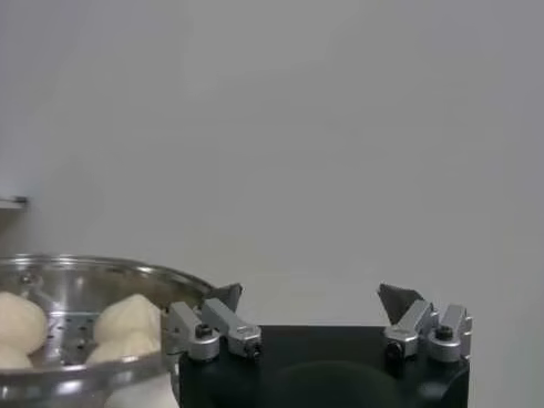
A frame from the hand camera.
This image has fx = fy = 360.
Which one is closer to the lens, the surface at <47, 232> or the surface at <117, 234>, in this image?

surface at <117, 234>

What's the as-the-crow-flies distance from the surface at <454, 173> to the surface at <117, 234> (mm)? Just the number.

677

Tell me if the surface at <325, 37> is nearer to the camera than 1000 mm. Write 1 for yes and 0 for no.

1

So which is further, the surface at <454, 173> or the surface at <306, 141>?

surface at <306, 141>

